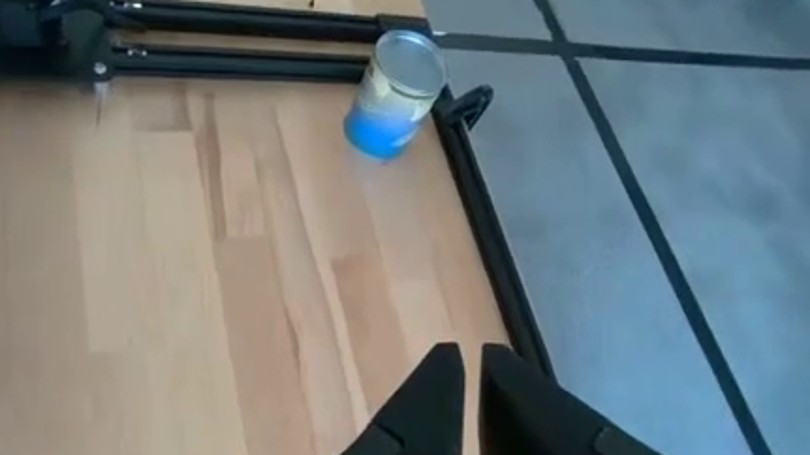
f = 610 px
you're the gripper. is the blue-sided can less than 70 centimeters from your fingertips? yes
